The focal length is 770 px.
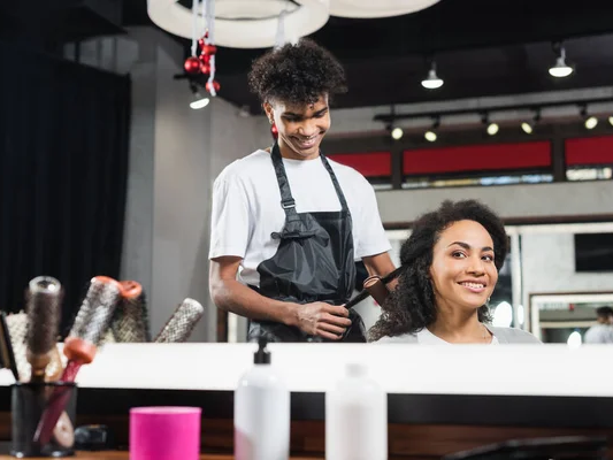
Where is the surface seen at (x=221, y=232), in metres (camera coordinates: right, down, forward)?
(-0.21, 0.01, 1.87)

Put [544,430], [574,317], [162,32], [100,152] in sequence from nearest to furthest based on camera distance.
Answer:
[544,430] → [574,317] → [162,32] → [100,152]

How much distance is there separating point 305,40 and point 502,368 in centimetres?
94

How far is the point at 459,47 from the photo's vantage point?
194 centimetres

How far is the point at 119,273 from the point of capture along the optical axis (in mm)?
2077

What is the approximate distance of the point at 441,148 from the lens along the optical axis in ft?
6.30

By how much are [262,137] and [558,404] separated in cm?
95

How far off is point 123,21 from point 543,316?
1341 mm

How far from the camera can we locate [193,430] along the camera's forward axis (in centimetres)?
127

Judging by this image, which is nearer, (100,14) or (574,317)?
(574,317)

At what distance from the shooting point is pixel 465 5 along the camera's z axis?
193cm

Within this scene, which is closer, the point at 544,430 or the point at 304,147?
the point at 544,430

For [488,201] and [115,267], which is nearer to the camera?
[488,201]

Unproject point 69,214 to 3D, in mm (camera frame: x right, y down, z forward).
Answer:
(-838, -55, 2732)

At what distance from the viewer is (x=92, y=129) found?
235cm

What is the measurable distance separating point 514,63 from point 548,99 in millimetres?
151

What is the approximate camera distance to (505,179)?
1.84 m

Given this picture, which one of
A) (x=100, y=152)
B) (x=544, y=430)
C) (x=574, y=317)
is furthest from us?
(x=100, y=152)

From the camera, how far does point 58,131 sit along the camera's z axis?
266 cm

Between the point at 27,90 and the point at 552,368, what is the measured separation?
205 centimetres

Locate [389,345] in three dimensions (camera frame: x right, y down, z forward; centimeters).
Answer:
(17, 24, 162)

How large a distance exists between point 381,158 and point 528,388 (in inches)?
27.6

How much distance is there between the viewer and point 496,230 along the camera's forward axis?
1.73 m
